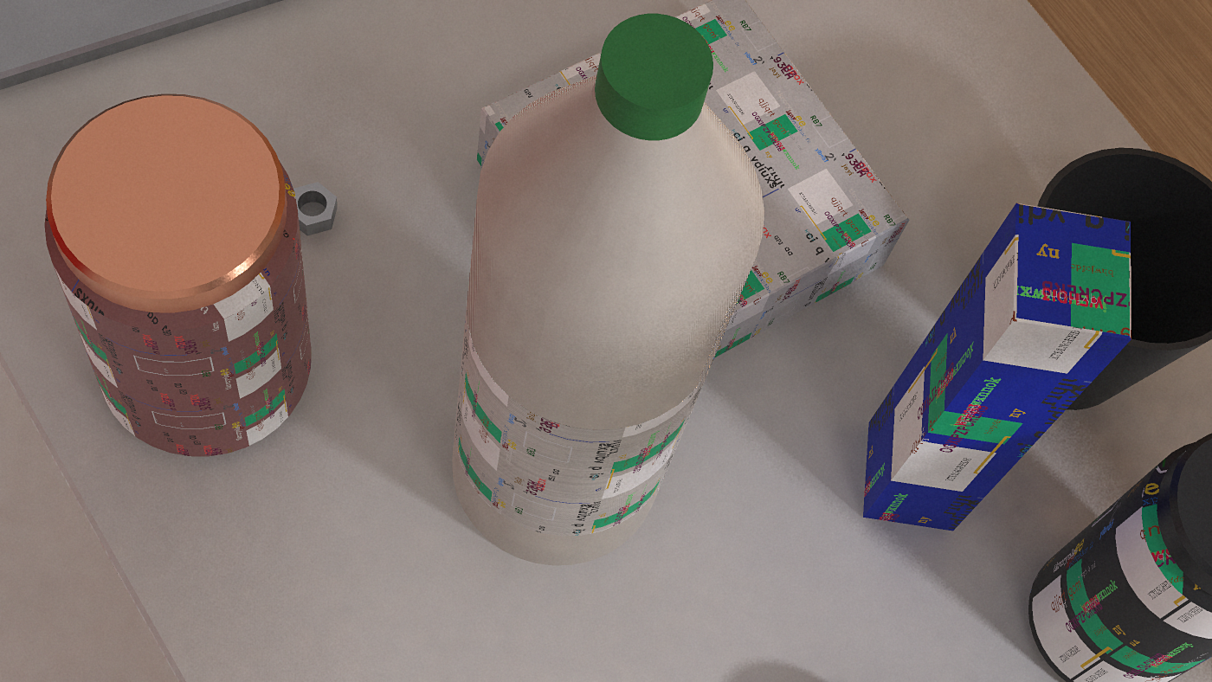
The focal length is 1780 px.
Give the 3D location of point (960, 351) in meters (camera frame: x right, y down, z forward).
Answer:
(0.127, 0.004, 0.636)

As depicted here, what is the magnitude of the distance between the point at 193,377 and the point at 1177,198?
1.339 feet

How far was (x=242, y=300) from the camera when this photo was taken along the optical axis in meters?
0.621

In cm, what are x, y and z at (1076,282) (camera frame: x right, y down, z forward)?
(15.4, -1.9, 58.2)

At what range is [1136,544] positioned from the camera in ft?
2.082

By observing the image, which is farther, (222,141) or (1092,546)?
(1092,546)

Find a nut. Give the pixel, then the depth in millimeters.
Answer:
[317,196], 785 millimeters

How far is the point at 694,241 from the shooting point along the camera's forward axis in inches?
20.06

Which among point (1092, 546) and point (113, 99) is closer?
point (1092, 546)

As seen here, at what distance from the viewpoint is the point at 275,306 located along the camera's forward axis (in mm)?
645

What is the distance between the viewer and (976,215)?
2.706ft

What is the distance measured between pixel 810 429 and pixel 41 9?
392 mm

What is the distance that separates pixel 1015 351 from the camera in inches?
23.42

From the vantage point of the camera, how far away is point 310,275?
77.4 cm

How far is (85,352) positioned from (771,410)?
0.294 metres

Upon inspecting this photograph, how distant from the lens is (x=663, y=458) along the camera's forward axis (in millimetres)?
657

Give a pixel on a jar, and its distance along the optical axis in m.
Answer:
(183,271), 0.604 m

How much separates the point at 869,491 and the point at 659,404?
0.195 meters

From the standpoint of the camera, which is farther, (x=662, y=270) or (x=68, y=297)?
(x=68, y=297)
